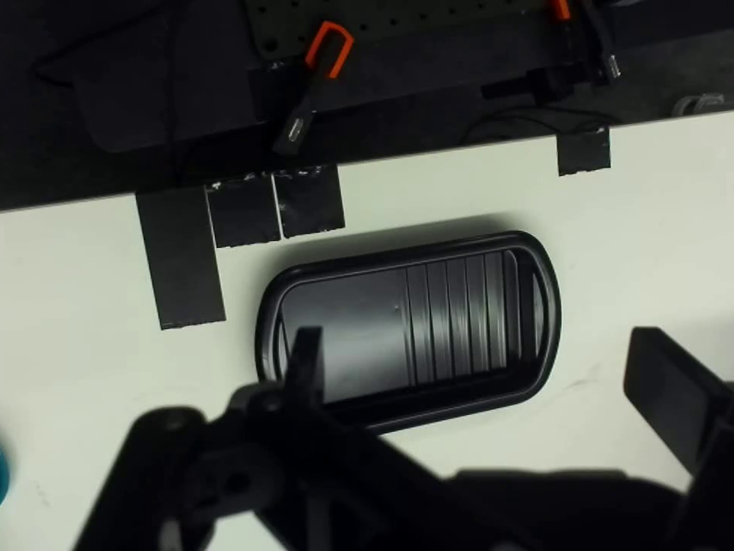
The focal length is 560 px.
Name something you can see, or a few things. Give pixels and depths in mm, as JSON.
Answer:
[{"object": "black ridged tray", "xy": [405, 337], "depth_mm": 480}]

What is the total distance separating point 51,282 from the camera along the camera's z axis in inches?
16.34

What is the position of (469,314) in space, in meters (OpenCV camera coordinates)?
(0.089, 0.034, 0.488)

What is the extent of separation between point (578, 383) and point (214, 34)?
1.465 ft

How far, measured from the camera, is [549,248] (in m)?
0.500

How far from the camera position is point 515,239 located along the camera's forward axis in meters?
0.468

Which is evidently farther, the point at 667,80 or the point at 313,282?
the point at 667,80

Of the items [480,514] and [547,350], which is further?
[547,350]

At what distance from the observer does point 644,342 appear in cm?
14.9

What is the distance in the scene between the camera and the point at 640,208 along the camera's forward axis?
0.511 metres

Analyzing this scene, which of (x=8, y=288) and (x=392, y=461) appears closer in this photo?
(x=392, y=461)

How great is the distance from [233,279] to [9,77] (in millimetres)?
901

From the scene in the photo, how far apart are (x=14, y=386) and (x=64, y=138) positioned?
81.1 cm

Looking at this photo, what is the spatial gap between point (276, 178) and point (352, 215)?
67mm

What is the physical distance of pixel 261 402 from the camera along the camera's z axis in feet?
0.374

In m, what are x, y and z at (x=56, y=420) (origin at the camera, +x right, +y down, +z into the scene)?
(-0.243, 0.114, 0.438)

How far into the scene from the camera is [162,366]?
44.7cm

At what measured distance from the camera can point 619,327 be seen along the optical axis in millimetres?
534
